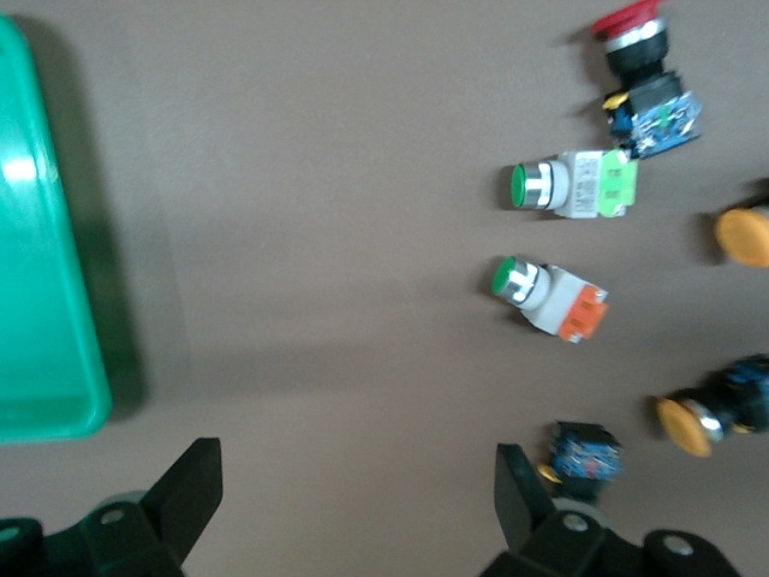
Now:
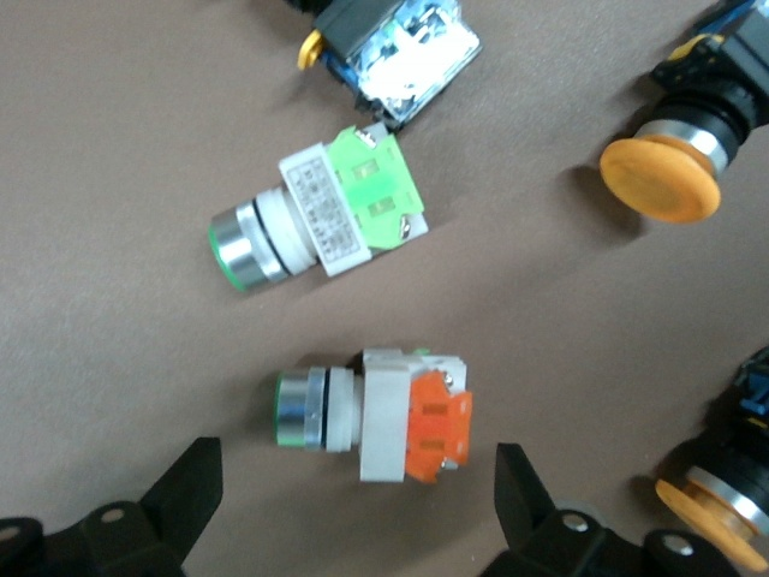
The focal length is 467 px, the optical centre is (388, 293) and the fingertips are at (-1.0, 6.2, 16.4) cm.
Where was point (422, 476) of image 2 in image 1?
[563, 337]
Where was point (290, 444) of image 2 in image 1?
[501, 295]
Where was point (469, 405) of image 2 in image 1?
[604, 311]
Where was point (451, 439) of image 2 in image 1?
[587, 324]
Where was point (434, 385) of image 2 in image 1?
[591, 293]
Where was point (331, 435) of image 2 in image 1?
[529, 299]
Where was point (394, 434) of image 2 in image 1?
[561, 309]
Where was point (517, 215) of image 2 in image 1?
[662, 226]
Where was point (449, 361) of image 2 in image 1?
[597, 286]
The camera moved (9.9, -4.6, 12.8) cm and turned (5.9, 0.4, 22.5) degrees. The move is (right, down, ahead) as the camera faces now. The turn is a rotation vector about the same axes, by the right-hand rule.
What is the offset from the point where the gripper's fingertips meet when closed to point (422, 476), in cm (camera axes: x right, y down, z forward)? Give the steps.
Match in image 1: (563, 337)
Lens distortion: small
With the camera's turn undone = (563, 337) rotated by (-5.9, -0.4, -22.5) degrees = (573, 314)
Shift in y = 314 − 476 = -162 px
Pixels from centre = 314 − 293 = 21 px
Depth = (focal length × move down − pixels from centre × move ahead) / shift = (467 × (-4.6) − 21 × 12.8) / (-162) = (-2148.2 − 268.8) / (-162) = -2417 / (-162) = 14.9 cm
Right of the camera = (x − centre x) × depth / focal length = (422 − 388) × 14.9 / 467 = 1.1 cm
Down from the camera = (y − centre y) × depth / focal length = (476 − 293) × 14.9 / 467 = 5.8 cm
Offset = (right, down, depth) − fingertips = (1.1, 5.8, 14.9) − (-1.0, 6.2, 16.4) = (2.1, -0.4, -1.5) cm
Is that point where the fingertips would close? maybe
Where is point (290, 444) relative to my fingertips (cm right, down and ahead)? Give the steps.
Match in image 1: (501, 295)
Lens distortion: small
With the camera's turn undone = (501, 295) rotated by (-5.9, -0.4, -22.5) degrees = (499, 299)
Shift in x = 499 − 290 = 209 px
Pixels from centre = 499 − 388 = 111 px
Depth = (focal length × move right − pixels from centre × move ahead) / shift = (467 × 9.9 − 111 × 12.8) / 209 = (4623.3 − 1420.8) / 209 = 3202.5 / 209 = 15.3 cm
Right of the camera = (x − centre x) × depth / focal length = (290 − 388) × 15.3 / 467 = -3.2 cm
Down from the camera = (y − centre y) × depth / focal length = (444 − 293) × 15.3 / 467 = 4.9 cm
Offset = (right, down, depth) − fingertips = (-3.2, 4.9, 15.3) − (-1.0, 6.2, 16.4) = (-2.2, -1.3, -1.1) cm
Is that point where the fingertips would close? maybe
